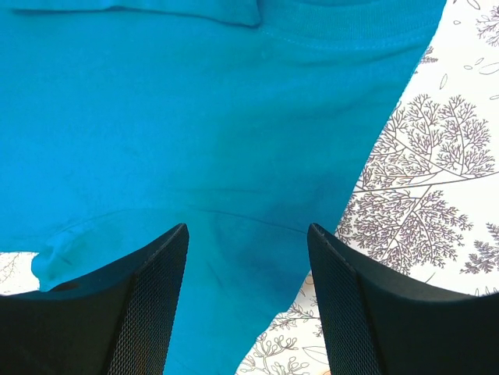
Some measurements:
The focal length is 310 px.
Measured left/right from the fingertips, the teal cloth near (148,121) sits 62 millimeters to the left.
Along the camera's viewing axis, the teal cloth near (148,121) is 191 millimeters out.
